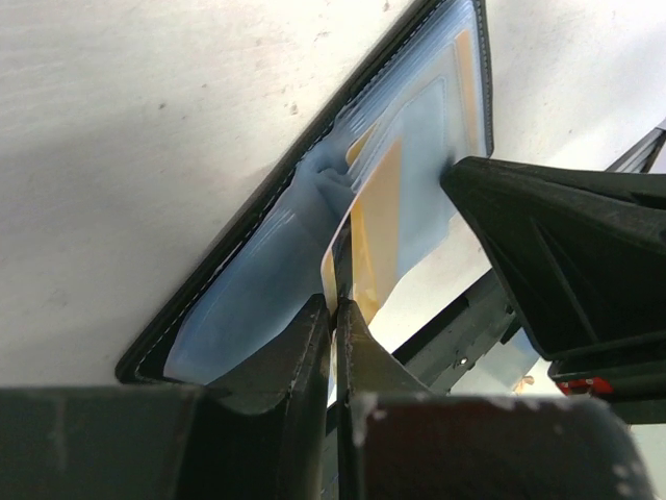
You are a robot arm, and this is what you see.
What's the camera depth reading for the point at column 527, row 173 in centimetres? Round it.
16 centimeters
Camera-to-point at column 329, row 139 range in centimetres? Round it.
13 centimeters
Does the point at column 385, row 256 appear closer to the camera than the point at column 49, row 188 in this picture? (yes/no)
No
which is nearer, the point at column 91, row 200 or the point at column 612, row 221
The point at column 91, row 200
